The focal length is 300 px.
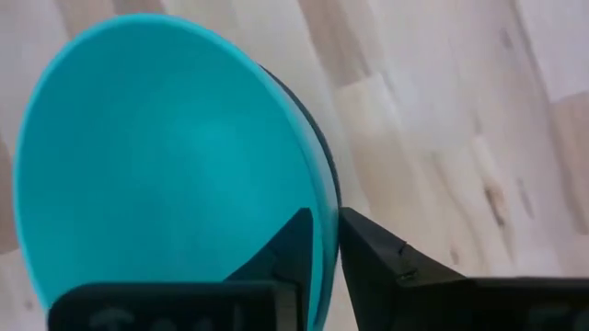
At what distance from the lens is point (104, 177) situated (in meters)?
0.143

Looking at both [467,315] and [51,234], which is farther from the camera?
[51,234]

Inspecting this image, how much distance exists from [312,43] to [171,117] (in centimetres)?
11.5

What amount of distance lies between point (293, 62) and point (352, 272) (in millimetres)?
164

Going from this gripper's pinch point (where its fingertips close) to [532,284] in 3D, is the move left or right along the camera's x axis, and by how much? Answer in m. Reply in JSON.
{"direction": "right", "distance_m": 0.018}

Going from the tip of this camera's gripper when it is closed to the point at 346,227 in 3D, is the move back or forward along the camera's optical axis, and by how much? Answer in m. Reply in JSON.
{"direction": "back", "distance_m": 0.018}

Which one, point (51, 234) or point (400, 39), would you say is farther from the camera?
point (400, 39)

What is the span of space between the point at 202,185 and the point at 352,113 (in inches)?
4.51

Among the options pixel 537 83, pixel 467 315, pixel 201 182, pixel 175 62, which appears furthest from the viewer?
pixel 537 83

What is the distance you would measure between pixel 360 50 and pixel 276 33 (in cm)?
6.0

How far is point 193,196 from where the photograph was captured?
0.500 feet

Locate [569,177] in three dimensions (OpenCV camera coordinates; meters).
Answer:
(0.185, 0.007, 0.199)

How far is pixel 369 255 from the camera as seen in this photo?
7.3cm

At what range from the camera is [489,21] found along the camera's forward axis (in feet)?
0.637

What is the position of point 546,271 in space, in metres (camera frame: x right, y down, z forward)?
(0.174, 0.073, 0.206)

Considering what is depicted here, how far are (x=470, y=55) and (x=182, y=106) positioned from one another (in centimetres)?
18.5

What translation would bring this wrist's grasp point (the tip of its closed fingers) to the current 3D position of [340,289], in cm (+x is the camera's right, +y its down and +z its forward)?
(2.3, 7.2, 11.0)

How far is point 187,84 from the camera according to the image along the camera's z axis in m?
0.131

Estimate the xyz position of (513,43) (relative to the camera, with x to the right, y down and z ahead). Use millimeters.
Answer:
(144, -81, 194)

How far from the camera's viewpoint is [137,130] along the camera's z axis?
14.2 centimetres

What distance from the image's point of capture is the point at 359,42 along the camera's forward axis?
205mm

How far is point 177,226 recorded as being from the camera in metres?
0.152

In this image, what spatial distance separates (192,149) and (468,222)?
7.40 inches

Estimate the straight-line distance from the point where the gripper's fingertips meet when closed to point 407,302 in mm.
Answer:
55

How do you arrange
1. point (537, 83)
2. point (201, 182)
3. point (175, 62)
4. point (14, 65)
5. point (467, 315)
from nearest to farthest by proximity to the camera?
point (467, 315), point (175, 62), point (201, 182), point (537, 83), point (14, 65)

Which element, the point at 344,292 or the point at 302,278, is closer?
the point at 302,278

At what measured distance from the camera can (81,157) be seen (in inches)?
5.33
